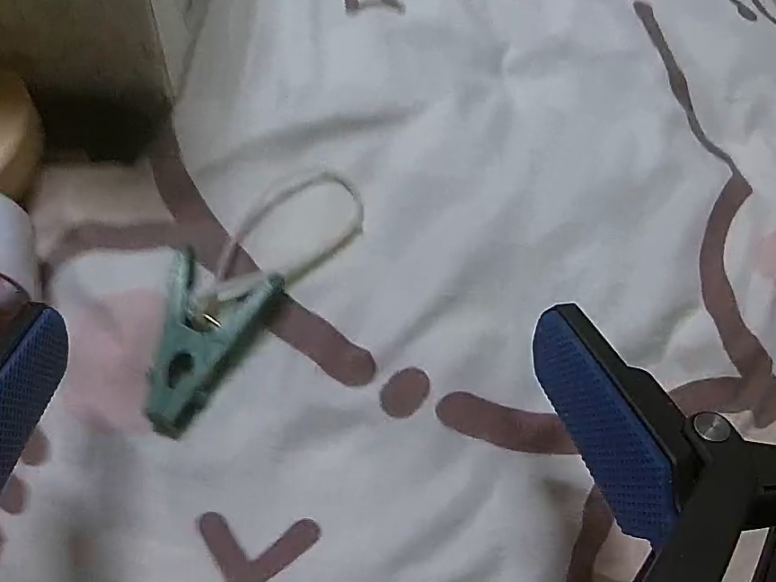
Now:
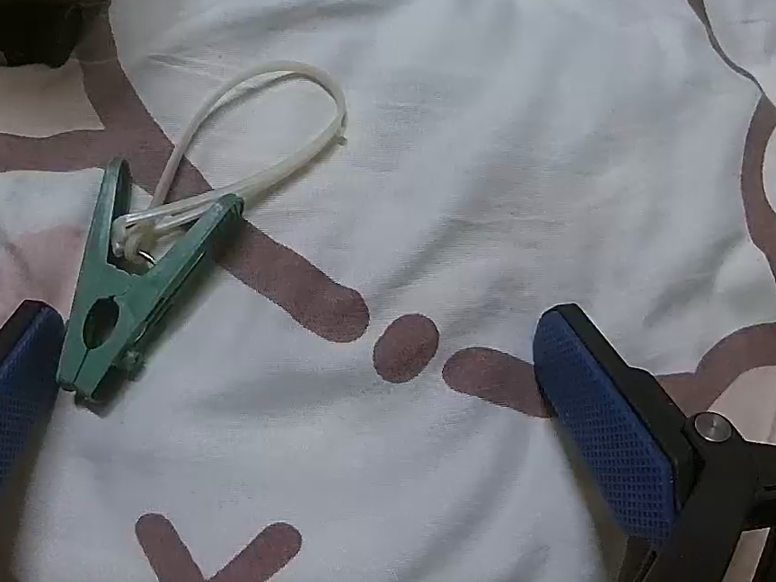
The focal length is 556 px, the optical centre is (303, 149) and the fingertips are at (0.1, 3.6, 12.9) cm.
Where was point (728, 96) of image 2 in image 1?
[694, 181]
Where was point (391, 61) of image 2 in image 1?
[401, 166]
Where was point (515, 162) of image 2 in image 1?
[497, 248]
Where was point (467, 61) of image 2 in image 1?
[464, 163]
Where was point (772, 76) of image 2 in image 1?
[749, 153]
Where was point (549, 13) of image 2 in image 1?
[540, 113]
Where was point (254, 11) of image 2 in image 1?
[293, 125]
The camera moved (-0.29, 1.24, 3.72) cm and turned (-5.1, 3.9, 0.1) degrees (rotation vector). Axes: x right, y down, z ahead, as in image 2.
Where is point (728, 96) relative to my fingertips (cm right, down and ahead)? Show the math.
Match in image 1: (694, 181)
Lens distortion: too large to triangulate
Depth ~ 14.3 cm
Right of the camera ~ 14.0 cm
Down from the camera ~ -1.8 cm
Offset = (right, down, depth) - fingertips = (14.0, -1.8, 14.3) - (0.1, 3.6, 12.9) = (13.9, -5.4, 1.4) cm
Would closing now pinch that exact spot? no
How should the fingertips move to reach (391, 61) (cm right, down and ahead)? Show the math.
Match in image 1: (401, 166)
Lens distortion: small
With the camera's turn undone = (401, 166) rotated by (5.1, -3.9, -0.1) degrees = (362, 116)
Parallax in y = 116 - 61 = 55 px
Pixels from centre = 116 - 149 = -33 px
Depth = (focal length * move down - pixels from centre * move ahead) / parallax = (556 * 1.24 - (-33) * 3.72) / 55 = (689.44 - (-122.76)) / 55 = 812.2 / 55 = 14.8 cm
Right of the camera = (x - centre x) * depth / focal length = (391 - 303) * 14.8 / 556 = 2.3 cm
Down from the camera = (y - centre y) * depth / focal length = (61 - 149) * 14.8 / 556 = -2.3 cm
Offset = (right, down, depth) - fingertips = (2.3, -2.3, 14.8) - (0.1, 3.6, 12.9) = (2.2, -5.9, 1.9) cm
Would closing now pinch that exact spot? no
